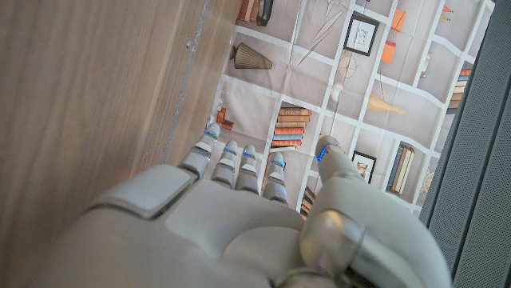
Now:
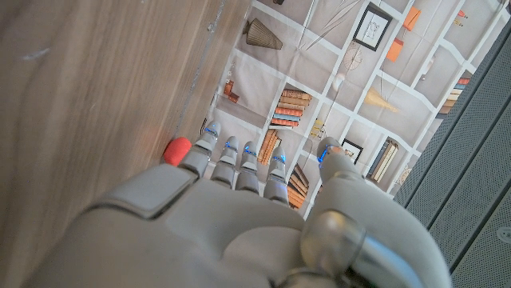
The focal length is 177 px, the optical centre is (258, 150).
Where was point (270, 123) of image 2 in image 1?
[270, 146]
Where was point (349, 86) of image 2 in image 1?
[349, 94]
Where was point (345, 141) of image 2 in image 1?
[355, 153]
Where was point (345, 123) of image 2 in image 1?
[352, 134]
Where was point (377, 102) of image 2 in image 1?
[381, 106]
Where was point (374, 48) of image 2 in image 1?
[367, 53]
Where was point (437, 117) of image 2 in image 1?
[448, 112]
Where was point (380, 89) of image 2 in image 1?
[382, 93]
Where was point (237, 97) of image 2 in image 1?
[231, 123]
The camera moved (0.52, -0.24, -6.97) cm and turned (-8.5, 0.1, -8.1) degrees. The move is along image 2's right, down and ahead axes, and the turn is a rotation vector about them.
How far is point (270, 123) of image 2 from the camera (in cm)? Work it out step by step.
Match in image 1: (270, 146)
Lens distortion: small
With the camera's turn undone = (270, 146) rotated by (8.5, -0.1, 8.1) degrees = (272, 121)
Parallax in x = 272 - 270 = 2 px, too small to triangulate
Estimated depth ≈ 66.0 cm
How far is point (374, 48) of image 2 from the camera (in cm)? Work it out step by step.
Match in image 1: (367, 53)
Lens distortion: small, but non-square pixels can throw off triangulation
Estimated depth ≈ 62.1 cm
